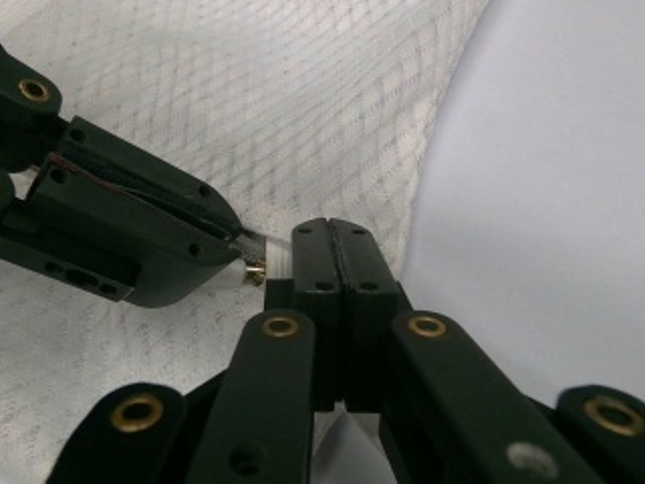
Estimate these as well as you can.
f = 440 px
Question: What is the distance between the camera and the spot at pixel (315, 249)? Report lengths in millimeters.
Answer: 83mm

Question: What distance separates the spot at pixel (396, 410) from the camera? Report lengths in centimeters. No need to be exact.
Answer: 7cm

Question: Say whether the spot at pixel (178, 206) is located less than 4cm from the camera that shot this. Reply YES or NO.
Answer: NO

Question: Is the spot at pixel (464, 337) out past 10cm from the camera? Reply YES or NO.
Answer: NO

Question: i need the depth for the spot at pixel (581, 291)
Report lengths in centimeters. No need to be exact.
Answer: 11cm

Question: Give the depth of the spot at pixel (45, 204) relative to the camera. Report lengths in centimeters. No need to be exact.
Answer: 7cm

